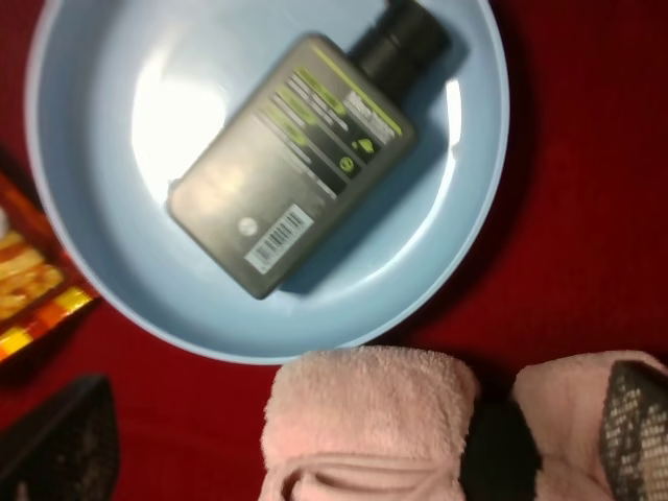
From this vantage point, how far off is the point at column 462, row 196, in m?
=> 0.280 meters
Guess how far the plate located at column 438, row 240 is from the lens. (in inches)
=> 11.2 inches
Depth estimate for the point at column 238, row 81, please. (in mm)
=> 294 millimeters
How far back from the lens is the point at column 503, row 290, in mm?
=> 293 millimeters
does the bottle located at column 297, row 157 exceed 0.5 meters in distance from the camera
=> no
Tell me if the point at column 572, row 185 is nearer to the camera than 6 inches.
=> no
